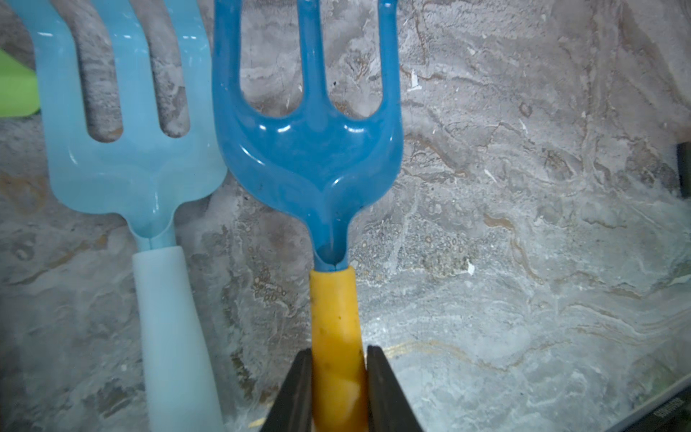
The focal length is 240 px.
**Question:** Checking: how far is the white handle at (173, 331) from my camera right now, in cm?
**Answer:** 9.9 centimeters

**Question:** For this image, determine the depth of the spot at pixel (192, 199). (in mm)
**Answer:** 107 millimeters

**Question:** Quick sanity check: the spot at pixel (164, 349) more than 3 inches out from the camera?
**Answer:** yep

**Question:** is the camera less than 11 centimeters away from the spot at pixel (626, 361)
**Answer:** nope

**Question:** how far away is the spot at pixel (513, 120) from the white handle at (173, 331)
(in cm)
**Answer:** 24.6 centimeters

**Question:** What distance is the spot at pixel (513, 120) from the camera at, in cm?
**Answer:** 18.4 centimeters

